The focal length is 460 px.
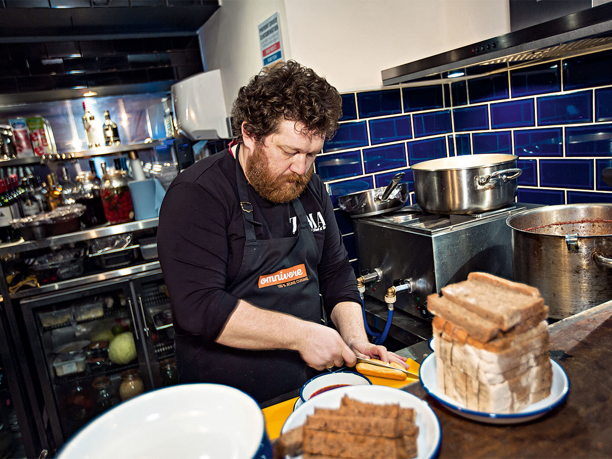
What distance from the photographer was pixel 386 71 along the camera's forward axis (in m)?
2.09

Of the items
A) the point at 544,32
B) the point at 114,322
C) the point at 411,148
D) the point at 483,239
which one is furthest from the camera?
the point at 114,322

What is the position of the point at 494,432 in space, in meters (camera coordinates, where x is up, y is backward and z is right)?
(-0.32, -0.73, 0.30)

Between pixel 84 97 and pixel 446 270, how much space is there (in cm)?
294

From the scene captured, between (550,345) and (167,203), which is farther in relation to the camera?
(167,203)

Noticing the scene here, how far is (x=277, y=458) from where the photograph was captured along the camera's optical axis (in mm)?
671

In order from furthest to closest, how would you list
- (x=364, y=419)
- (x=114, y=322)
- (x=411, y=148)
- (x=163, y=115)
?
(x=163, y=115) > (x=114, y=322) > (x=411, y=148) > (x=364, y=419)

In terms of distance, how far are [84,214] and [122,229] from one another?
0.37 metres

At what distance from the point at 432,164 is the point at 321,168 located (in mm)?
538

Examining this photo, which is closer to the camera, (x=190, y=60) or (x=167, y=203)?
(x=167, y=203)

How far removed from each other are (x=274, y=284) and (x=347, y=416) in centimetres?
79

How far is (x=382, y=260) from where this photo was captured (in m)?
2.05

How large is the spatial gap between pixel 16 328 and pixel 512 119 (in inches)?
113

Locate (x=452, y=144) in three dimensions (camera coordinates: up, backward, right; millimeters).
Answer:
(472, -2549, 812)

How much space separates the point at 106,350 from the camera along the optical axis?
3.00 meters

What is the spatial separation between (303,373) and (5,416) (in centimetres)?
228

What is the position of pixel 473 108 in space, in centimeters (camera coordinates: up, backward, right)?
(63, -240, 88)

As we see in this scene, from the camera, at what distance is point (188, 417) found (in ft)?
2.48

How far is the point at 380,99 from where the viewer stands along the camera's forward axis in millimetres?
2320

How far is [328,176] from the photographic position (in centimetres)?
227

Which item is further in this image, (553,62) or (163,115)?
(163,115)

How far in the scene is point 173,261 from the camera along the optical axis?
1.29m

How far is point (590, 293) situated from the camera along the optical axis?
136 cm
